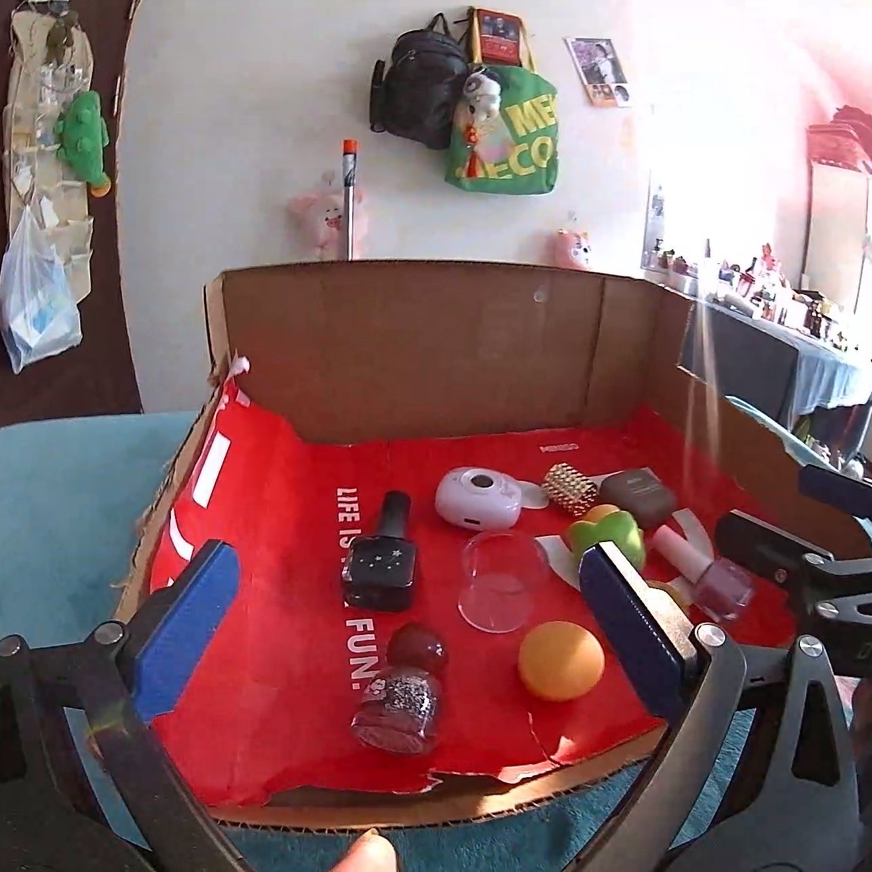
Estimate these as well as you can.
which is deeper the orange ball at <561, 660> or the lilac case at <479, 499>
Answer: The lilac case
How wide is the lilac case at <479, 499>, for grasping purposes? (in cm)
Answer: About 5.0 cm
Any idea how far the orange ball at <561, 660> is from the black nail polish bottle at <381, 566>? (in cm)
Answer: About 9.2 cm
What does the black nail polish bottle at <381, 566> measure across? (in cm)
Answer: About 3.3 cm
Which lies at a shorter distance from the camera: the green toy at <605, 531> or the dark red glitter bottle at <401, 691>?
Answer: The dark red glitter bottle
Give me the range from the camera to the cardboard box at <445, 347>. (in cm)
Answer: About 29.3 cm
